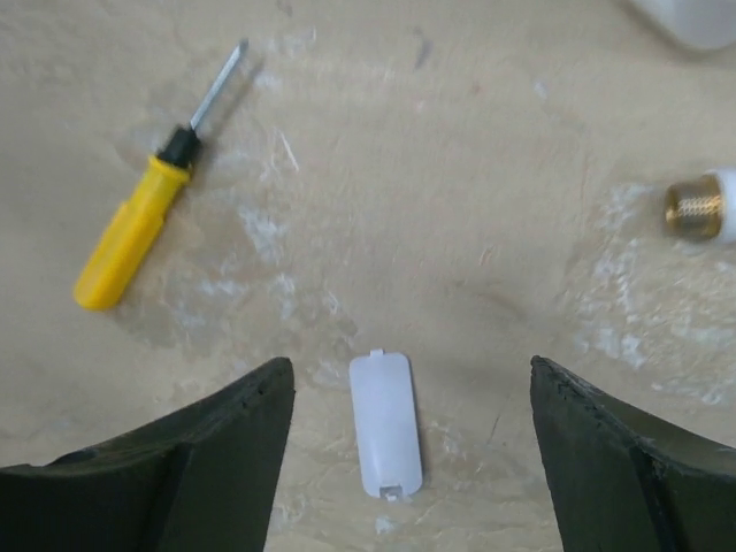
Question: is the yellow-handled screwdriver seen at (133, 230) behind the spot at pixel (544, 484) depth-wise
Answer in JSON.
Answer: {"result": true}

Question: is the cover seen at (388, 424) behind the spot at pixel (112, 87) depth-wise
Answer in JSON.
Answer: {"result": false}

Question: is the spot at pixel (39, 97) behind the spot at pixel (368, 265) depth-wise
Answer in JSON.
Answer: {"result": true}

